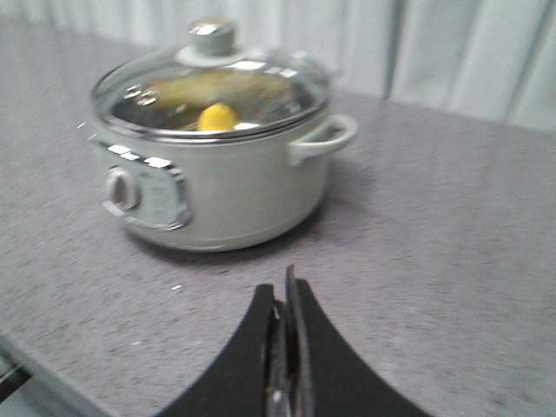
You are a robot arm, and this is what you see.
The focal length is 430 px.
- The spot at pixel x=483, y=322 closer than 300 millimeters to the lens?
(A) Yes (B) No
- (B)
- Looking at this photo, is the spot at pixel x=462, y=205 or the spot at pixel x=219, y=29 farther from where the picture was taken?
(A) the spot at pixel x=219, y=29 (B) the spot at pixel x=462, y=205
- (B)
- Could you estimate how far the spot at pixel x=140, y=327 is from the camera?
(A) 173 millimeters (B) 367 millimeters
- (B)
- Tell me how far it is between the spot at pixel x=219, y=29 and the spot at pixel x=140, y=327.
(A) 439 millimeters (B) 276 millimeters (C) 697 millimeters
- (B)
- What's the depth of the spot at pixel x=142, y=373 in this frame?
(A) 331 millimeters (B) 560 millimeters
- (A)
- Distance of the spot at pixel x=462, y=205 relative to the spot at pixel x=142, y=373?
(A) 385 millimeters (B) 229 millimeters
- (A)
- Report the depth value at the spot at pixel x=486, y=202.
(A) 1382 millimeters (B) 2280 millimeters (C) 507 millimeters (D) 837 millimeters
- (C)
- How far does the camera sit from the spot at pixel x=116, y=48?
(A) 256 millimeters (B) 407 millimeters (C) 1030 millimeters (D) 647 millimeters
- (C)
